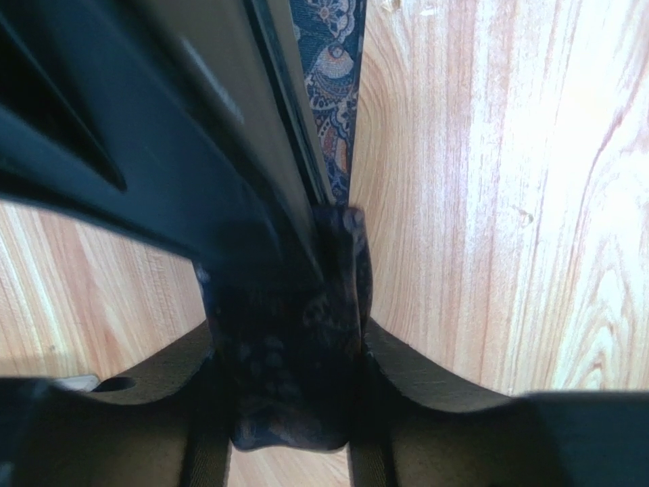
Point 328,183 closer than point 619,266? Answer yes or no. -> yes
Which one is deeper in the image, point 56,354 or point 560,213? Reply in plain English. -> It's point 56,354.
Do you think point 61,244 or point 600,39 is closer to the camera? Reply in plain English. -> Point 600,39, I think.
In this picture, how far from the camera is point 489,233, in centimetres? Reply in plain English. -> I'd estimate 13.9 centimeters.
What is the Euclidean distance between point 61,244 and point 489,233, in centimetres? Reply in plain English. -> Roughly 14.8 centimeters.
